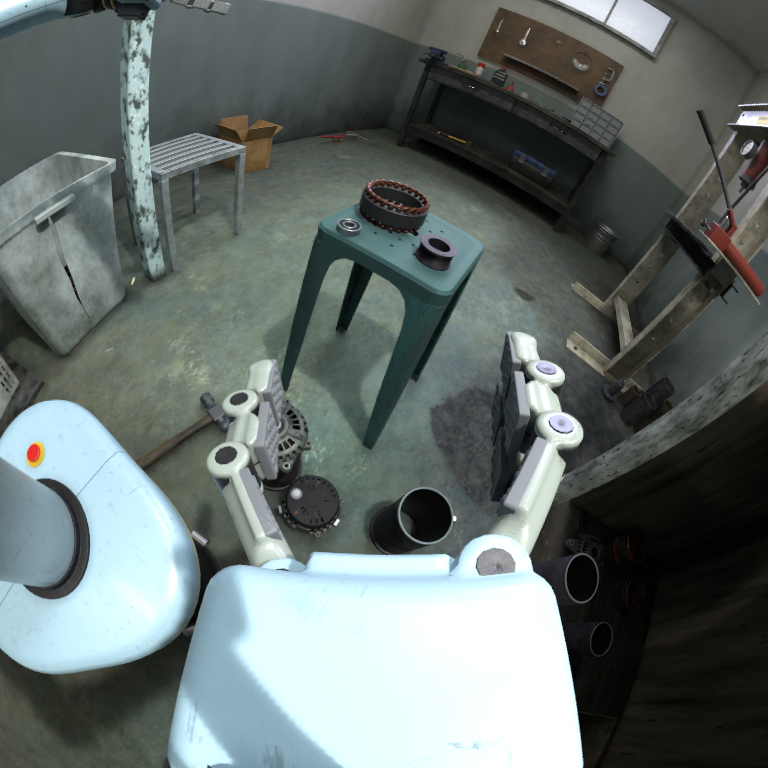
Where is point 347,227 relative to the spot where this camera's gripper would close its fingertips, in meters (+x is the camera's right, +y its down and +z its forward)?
(-0.059, -0.240, 0.328)

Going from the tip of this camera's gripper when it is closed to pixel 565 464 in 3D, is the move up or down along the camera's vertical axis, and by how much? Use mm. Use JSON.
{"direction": "down", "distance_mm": 25}

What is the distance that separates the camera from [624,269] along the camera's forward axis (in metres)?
2.569

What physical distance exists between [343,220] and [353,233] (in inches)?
1.34

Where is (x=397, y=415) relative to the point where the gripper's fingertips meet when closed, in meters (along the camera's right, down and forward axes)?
(0.035, 0.089, 0.762)

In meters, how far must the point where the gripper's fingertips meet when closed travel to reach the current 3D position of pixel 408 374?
0.465

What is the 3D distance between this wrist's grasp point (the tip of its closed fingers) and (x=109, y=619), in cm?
52.5

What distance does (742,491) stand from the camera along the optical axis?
47.5 centimetres

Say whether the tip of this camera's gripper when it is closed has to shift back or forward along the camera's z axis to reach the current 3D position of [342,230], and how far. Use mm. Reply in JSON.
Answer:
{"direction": "forward", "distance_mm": 325}

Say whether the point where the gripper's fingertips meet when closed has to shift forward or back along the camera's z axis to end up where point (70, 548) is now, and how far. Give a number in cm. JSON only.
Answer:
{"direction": "forward", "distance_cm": 13.1}

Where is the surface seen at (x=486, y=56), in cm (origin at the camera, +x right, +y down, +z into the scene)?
(92.4, -295.2, 184.5)

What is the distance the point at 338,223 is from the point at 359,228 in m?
0.034

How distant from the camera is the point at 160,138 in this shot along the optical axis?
3.588 ft

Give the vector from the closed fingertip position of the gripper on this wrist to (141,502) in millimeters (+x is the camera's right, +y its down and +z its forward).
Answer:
(-363, 179, 234)

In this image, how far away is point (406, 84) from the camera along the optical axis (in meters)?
2.376

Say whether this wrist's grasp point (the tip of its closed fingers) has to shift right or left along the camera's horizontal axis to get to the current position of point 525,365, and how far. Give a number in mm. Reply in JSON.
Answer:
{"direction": "right", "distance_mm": 50}

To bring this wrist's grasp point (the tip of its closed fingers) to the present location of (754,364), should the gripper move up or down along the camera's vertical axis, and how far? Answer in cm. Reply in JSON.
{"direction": "up", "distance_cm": 3.1}

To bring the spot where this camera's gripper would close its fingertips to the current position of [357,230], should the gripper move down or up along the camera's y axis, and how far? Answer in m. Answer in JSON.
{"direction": "up", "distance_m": 0.235}

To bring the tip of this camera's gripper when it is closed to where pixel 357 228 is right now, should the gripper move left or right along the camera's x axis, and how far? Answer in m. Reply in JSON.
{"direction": "left", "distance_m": 0.043}

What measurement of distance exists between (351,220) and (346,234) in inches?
1.43
